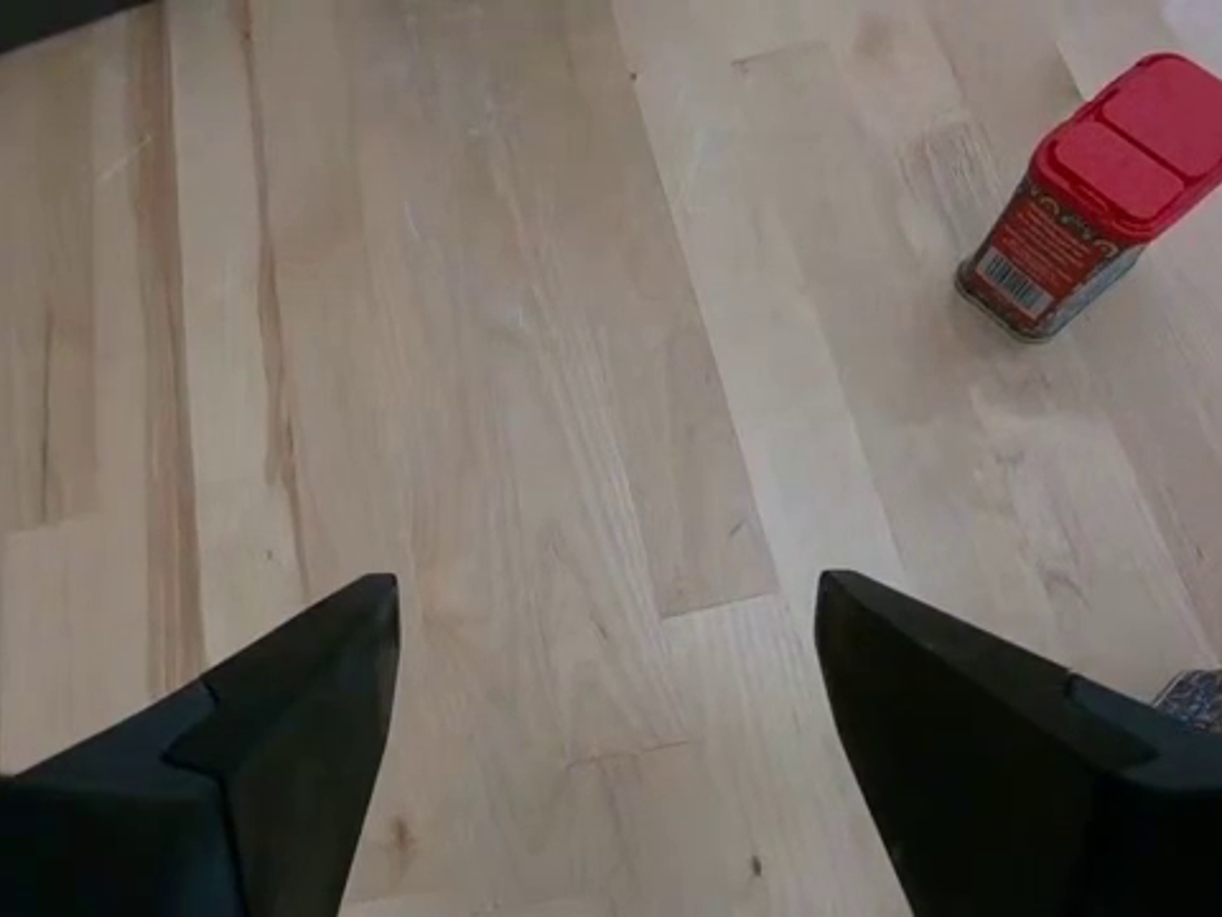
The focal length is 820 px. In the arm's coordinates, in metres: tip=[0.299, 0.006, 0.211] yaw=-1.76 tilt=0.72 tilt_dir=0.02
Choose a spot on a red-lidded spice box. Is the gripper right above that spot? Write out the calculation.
Red-lidded spice box: at (1154, 141)
Spot straight below the gripper: (654, 697)
Error right in the image ≈ 0.172 m
Error up in the image ≈ 0.167 m
Image right, in the arm's axes = (cos(yaw), sin(yaw)) = (cos(-1.76), sin(-1.76)) = (-0.188, -0.982)
Image up, in the arm's axes = (-sin(yaw), cos(yaw)) = (0.982, -0.188)
Move = error right × image right + error up × image up = 0.172 × (-0.188, -0.982) + 0.167 × (0.982, -0.188) = (0.132, -0.200) m
Goal = tip + move = (0.299, 0.006) + (0.132, -0.200) = (0.431, -0.194) m
Length of the move = √(0.132² + (-0.200)²) = 0.240 m
Lined up (within 0.02 m)? 0.240 ≥ 0.02, so no
